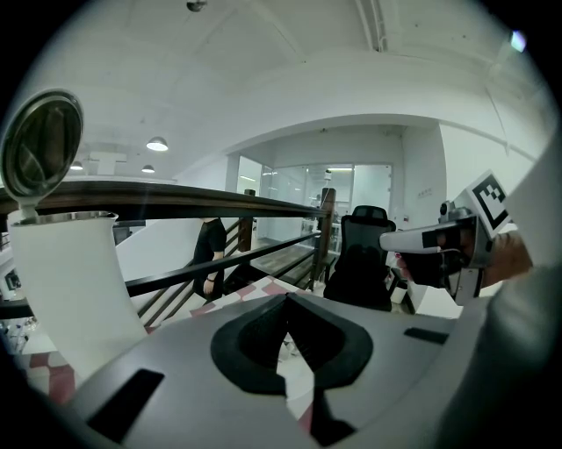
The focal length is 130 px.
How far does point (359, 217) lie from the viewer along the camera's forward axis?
1.176m

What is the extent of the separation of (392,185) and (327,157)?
5.629 feet

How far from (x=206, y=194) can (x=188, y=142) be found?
5.098 m

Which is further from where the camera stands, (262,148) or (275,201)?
(262,148)

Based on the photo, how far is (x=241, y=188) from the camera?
3640 millimetres

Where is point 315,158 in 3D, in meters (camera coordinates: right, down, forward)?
(0.854, -1.807, 3.228)

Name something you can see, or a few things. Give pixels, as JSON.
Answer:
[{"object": "kettle", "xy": [65, 289]}]

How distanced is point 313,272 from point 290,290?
114.9cm

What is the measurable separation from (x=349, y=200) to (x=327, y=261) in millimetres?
2676

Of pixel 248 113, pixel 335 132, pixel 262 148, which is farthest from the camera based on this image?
pixel 262 148

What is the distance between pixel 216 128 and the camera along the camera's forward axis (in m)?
2.501

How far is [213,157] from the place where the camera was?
285.4 centimetres

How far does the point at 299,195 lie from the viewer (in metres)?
3.952

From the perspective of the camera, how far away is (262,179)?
4.046 metres

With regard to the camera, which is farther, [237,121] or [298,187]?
[298,187]

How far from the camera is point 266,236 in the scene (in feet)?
14.508

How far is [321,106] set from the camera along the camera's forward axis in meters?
1.292

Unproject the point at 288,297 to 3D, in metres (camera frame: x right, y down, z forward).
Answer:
(0.004, 0.057, 0.099)
